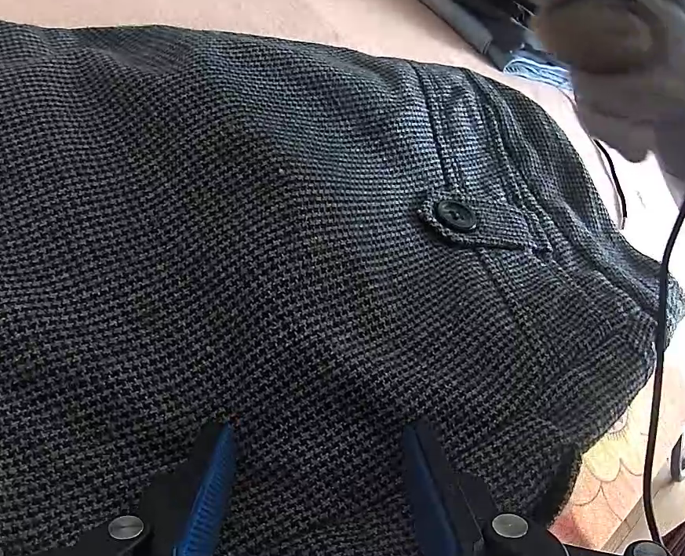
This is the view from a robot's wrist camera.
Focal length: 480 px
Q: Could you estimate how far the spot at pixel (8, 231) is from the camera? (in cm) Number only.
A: 11.4
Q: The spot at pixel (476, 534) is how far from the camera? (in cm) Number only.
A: 7.4
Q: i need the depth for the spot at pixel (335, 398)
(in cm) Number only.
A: 12.6
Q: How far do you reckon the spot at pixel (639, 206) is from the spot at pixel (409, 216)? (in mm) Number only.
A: 352
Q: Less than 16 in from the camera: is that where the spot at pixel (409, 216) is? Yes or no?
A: yes
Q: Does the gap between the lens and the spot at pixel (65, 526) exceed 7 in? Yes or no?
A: no
